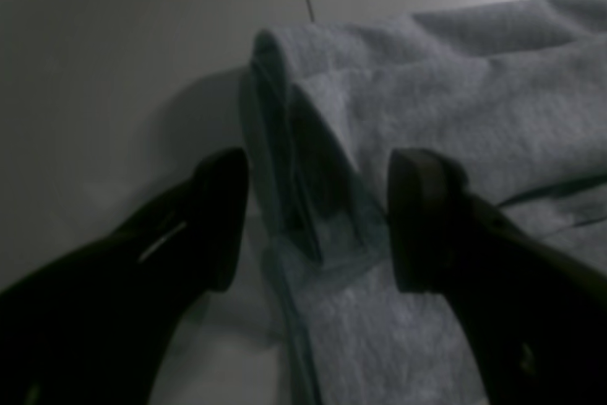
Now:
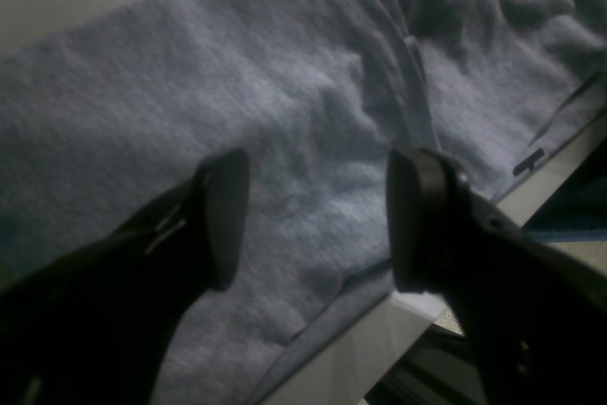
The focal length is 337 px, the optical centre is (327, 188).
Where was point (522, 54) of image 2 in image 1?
out of view
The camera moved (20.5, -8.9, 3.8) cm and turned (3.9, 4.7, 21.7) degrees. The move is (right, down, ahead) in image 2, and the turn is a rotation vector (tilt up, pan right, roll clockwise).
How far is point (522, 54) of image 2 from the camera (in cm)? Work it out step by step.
Same point in image 1: out of view, so can't triangulate
Estimated depth ≈ 23.9 cm
